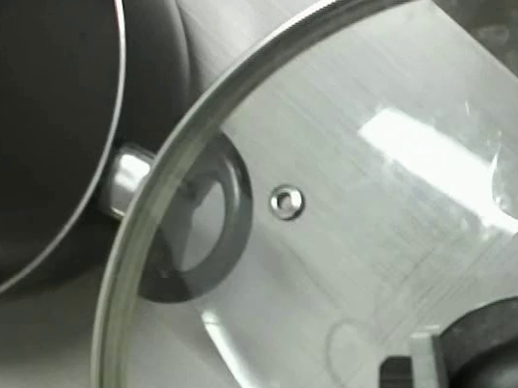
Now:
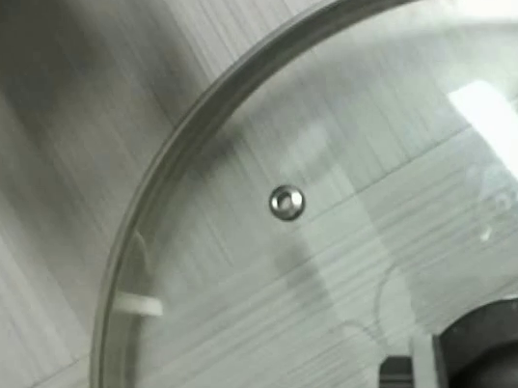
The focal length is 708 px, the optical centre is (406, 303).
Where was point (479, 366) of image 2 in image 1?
moved
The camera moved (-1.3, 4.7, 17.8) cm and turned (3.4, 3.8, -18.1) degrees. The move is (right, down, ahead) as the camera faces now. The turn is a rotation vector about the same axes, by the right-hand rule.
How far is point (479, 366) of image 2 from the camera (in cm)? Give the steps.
In image 1: it moved, so can't triangulate
Estimated depth ~ 15.1 cm
